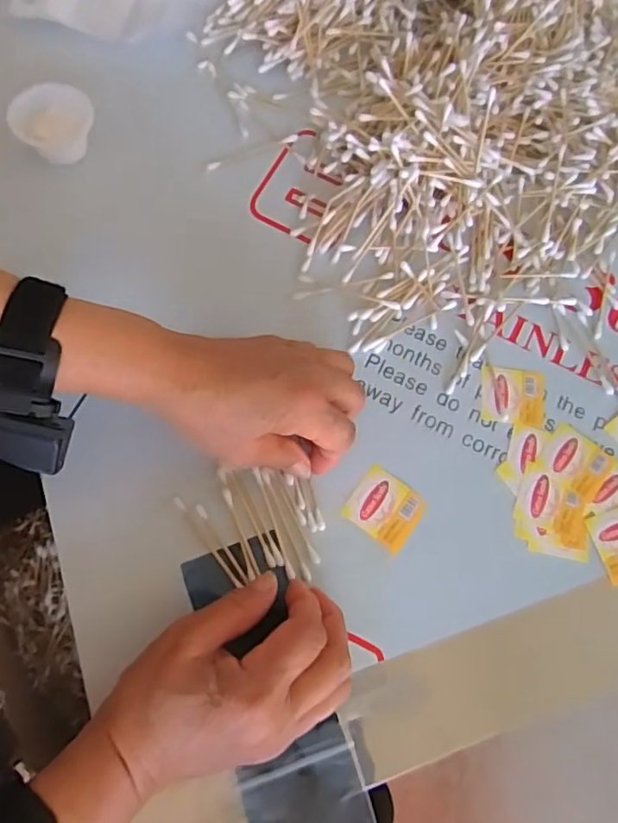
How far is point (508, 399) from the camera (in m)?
0.40
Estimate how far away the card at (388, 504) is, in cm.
36.8
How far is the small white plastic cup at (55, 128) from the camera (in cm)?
41.2
